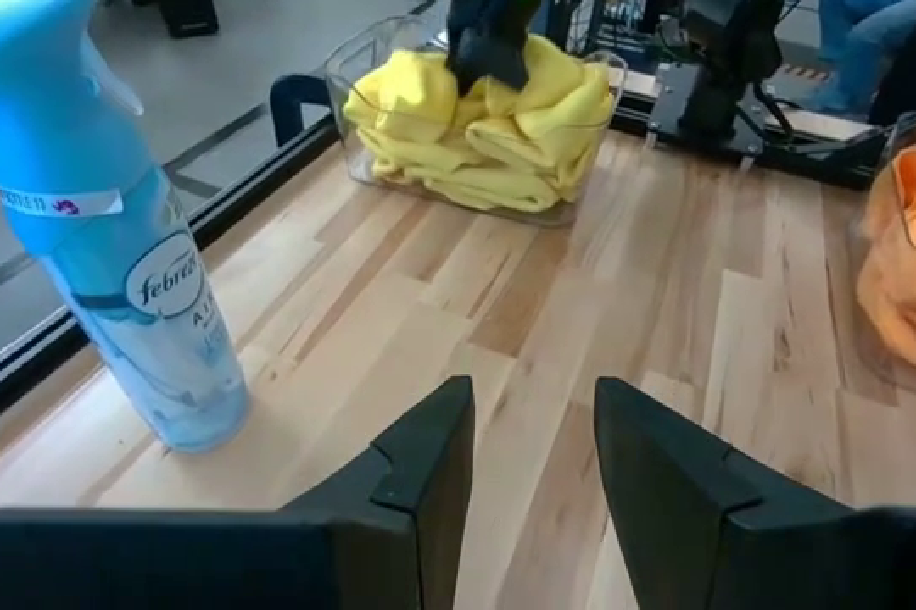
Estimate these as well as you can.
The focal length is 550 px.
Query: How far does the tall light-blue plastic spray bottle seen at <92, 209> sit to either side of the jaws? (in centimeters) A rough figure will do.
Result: Approximately 16 centimeters left.
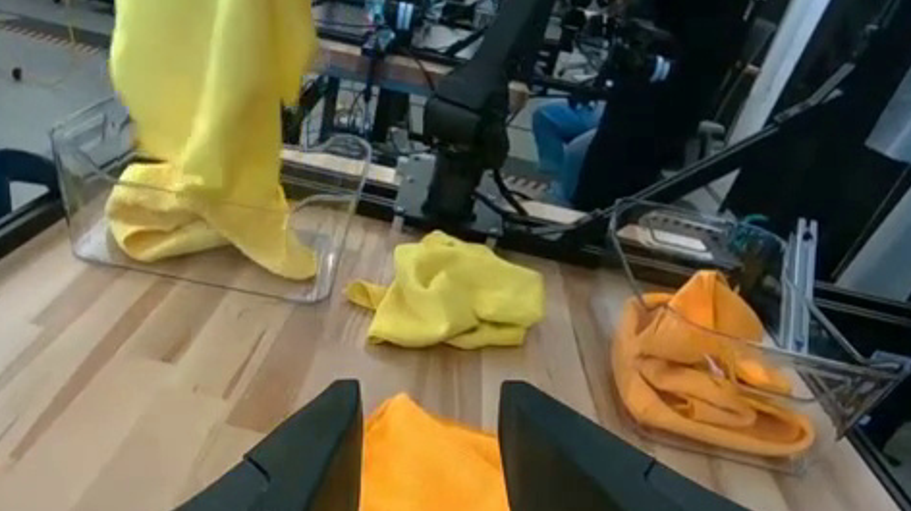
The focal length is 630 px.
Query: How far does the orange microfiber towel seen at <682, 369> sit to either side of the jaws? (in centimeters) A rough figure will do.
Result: Approximately 22 centimeters right.
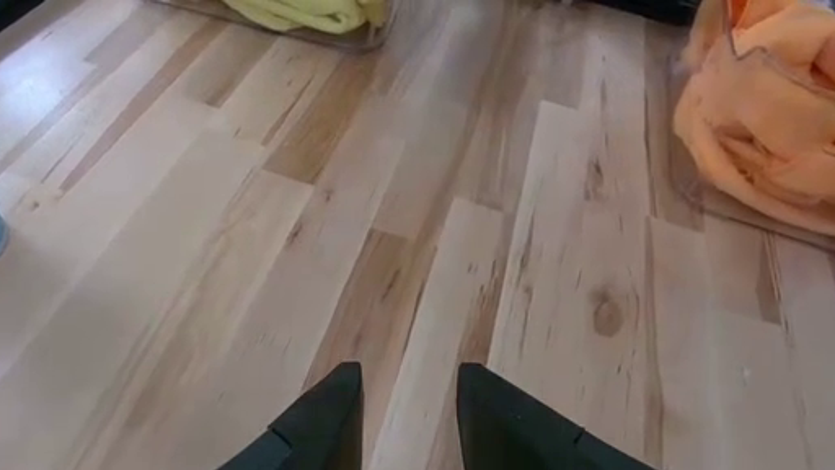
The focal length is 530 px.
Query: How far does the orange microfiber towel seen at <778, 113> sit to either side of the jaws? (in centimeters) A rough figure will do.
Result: Approximately 25 centimeters right.
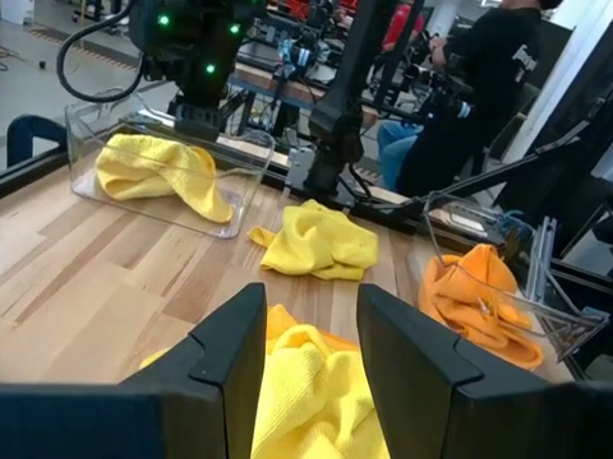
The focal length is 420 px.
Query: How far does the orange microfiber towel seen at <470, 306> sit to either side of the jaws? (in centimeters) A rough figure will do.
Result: Approximately 22 centimeters right.
